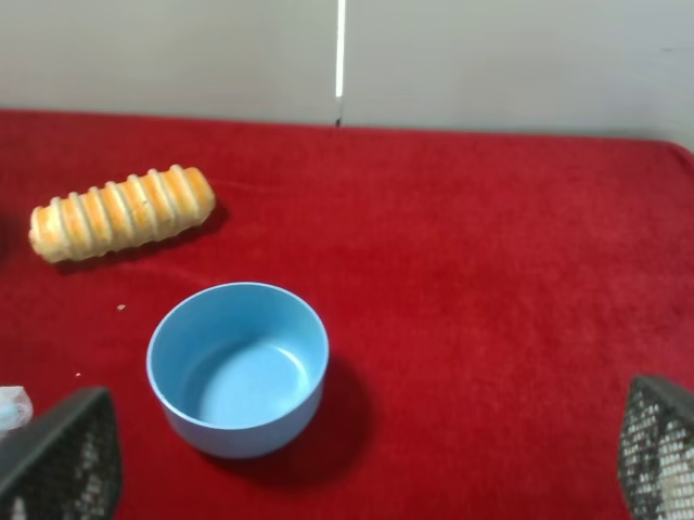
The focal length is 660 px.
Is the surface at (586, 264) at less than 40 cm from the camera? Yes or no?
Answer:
No.
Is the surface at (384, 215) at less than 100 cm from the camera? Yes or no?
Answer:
Yes.
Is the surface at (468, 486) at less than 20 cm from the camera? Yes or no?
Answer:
No.
